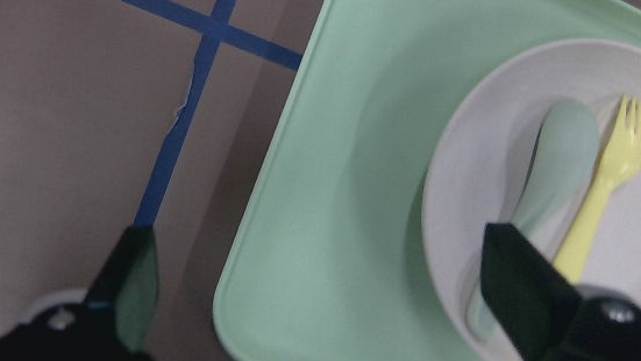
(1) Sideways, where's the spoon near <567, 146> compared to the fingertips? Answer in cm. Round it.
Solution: right by 14 cm
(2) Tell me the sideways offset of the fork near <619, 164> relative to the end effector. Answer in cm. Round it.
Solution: right by 18 cm
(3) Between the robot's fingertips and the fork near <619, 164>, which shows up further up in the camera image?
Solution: the fork near <619, 164>
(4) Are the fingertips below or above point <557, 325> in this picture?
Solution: above
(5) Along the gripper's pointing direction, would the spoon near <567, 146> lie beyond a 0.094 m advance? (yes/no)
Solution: yes
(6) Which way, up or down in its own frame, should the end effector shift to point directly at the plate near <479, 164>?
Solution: down
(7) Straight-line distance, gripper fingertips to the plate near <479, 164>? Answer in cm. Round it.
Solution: ~17 cm
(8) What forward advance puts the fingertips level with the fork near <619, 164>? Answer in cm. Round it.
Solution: ~15 cm
